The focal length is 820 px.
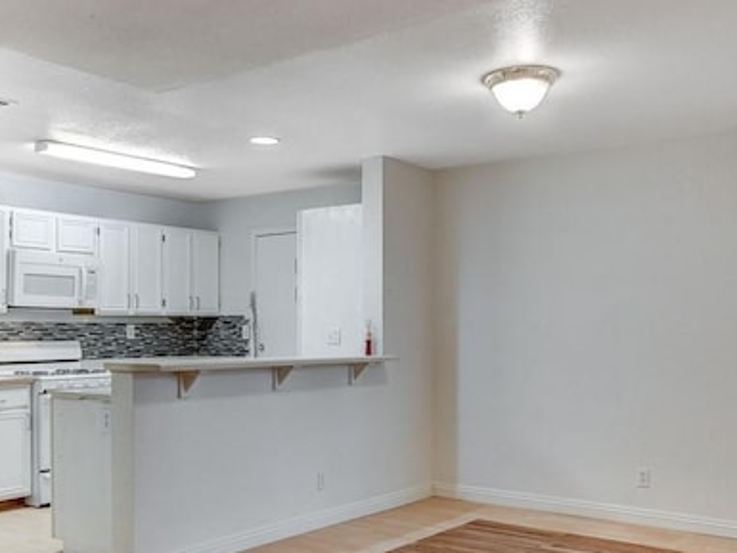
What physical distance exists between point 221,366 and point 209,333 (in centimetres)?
341

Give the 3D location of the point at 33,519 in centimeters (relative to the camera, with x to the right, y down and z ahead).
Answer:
(-222, 161, 516)

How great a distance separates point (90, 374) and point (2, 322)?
2.52ft

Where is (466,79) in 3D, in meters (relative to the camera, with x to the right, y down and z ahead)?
(0.46, -0.94, 4.04)

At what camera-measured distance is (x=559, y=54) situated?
3706mm

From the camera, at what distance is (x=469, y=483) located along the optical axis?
6052 millimetres

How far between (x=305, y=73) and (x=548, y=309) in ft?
8.96

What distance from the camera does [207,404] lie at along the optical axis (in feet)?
14.3

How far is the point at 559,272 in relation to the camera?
19.0ft

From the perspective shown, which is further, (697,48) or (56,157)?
(56,157)

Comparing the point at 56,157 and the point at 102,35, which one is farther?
the point at 56,157

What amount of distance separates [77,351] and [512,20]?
4.58 m

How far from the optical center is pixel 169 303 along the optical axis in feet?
23.0

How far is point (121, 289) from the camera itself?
663 centimetres

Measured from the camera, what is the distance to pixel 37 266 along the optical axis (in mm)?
5942

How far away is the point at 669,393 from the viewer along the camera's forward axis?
17.4 ft

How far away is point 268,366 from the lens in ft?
15.3

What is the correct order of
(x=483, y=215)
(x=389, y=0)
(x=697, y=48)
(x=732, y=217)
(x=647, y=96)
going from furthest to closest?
(x=483, y=215) → (x=732, y=217) → (x=647, y=96) → (x=697, y=48) → (x=389, y=0)

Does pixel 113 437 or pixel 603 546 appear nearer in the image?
pixel 113 437

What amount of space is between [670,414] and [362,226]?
2374 mm

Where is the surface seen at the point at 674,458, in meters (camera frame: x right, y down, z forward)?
(1.91, 1.15, 5.27)

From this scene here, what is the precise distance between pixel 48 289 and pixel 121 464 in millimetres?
2531

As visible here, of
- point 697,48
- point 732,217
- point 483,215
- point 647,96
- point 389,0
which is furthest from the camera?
point 483,215
